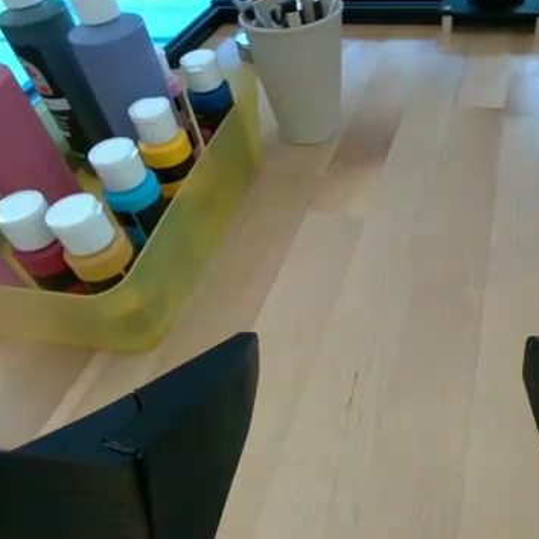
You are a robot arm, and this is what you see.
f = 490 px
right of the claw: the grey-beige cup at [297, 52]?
No.
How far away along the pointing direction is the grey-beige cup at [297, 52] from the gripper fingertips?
About 31.9 centimetres.
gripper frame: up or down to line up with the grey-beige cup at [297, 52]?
Up.
